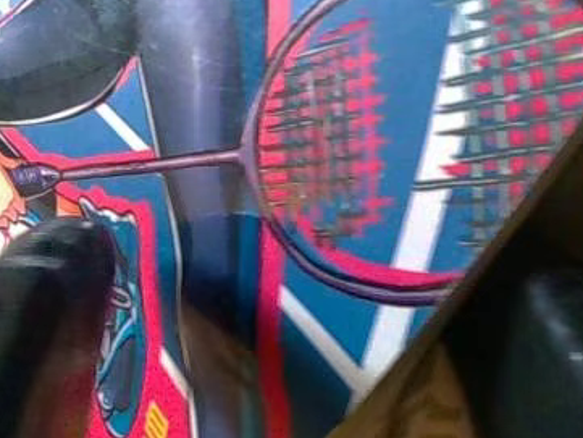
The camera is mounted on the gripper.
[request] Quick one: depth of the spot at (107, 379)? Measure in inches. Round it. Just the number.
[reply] 5
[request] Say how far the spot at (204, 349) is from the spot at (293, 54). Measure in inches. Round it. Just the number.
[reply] 2
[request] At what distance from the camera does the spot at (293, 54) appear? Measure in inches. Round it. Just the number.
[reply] 3
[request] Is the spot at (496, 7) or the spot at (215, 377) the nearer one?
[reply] spot at (496, 7)
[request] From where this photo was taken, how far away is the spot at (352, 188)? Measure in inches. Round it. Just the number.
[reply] 3
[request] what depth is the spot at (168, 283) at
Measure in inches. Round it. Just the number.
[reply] 4
